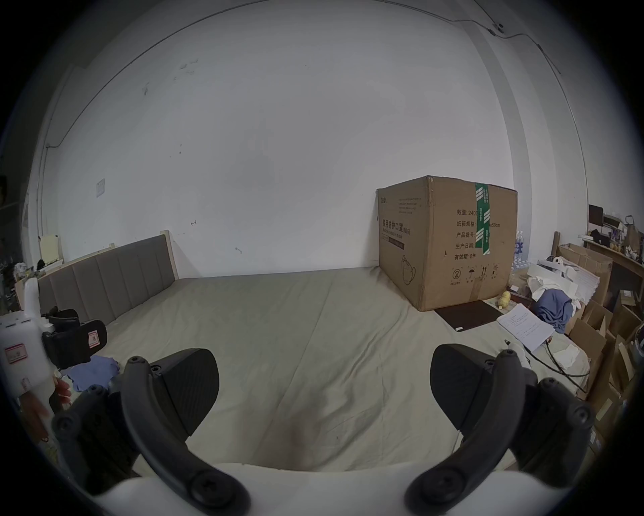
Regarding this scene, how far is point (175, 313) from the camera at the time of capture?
27.44 inches

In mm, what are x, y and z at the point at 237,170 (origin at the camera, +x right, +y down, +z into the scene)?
(-542, -565, 1071)

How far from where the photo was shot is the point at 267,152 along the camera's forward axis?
1048mm

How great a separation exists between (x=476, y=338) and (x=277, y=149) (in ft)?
4.420

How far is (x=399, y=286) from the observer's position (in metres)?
0.880

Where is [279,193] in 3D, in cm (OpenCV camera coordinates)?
(-25.8, -40.1, 112.2)

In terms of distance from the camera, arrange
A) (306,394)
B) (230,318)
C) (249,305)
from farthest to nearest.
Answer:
(249,305)
(230,318)
(306,394)

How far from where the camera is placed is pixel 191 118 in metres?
0.937

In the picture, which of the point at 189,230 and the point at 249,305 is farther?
the point at 189,230

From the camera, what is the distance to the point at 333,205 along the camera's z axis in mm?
1149

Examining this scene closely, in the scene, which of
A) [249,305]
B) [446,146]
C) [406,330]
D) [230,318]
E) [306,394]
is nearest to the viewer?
[306,394]

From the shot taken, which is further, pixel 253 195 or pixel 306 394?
pixel 253 195

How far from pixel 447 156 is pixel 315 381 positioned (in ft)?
4.973

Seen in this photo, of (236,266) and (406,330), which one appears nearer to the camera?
(406,330)

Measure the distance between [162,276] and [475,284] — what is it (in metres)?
1.805

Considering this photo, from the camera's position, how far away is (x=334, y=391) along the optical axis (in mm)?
362

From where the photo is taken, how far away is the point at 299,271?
125.1 centimetres

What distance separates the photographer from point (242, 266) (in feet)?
4.041

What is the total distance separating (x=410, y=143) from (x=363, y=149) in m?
0.335

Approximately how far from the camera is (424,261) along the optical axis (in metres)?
0.623

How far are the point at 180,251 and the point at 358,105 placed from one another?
1621mm

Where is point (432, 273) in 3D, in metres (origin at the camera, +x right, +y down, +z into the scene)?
(0.399, 0.055, 0.613)

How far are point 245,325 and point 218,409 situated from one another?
0.361 m
